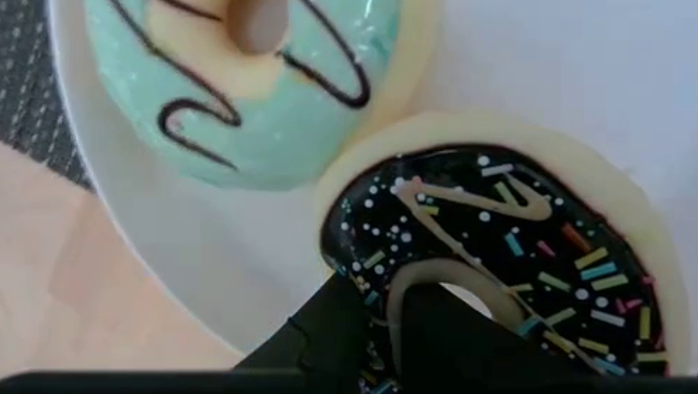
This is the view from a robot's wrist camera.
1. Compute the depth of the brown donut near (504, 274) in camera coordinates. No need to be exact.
About 9cm.
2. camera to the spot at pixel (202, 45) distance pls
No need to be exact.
About 10cm.
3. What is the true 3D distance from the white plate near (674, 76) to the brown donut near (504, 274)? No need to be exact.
About 7cm.
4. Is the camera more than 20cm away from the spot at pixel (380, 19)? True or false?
False.
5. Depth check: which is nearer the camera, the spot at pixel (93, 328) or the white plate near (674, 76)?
The white plate near (674, 76).
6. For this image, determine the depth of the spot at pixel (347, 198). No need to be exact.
About 9cm.
